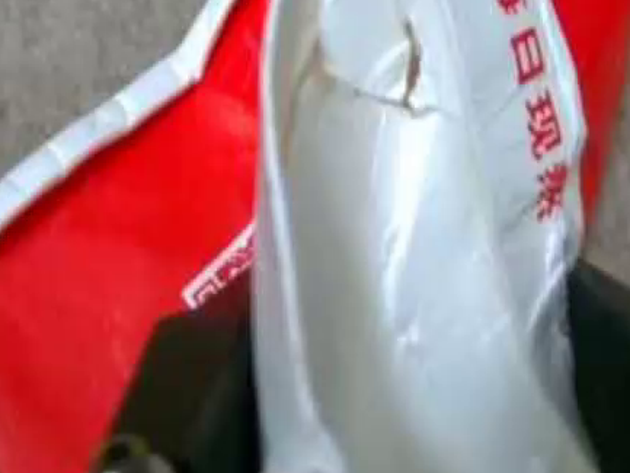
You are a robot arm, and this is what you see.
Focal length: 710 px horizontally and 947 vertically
<question>which one closer to camera, the spot at <604, 115> or the spot at <141, 428>? Answer in a sentence.</question>
<answer>Checking the spot at <604, 115> against the spot at <141, 428>, the one with less depth is the spot at <141, 428>.</answer>
<question>Pick the nearer of the spot at <571, 296> and the spot at <144, 463>. Answer in a sentence.</question>
<answer>Measured from the camera, the closer of the spot at <571, 296> and the spot at <144, 463> is the spot at <144, 463>.</answer>
<question>What's the distance between the spot at <141, 428> and the spot at <571, 296>? Answer in m. Answer in a sentence.</question>
<answer>The vector from the spot at <141, 428> to the spot at <571, 296> has a length of 0.070m.</answer>
<question>Length of the straight line joining the spot at <144, 463> and the spot at <604, 115>? Answer in m. Answer in a sentence.</question>
<answer>In the real scene, the spot at <144, 463> and the spot at <604, 115> are separated by 0.112m, point to point.</answer>
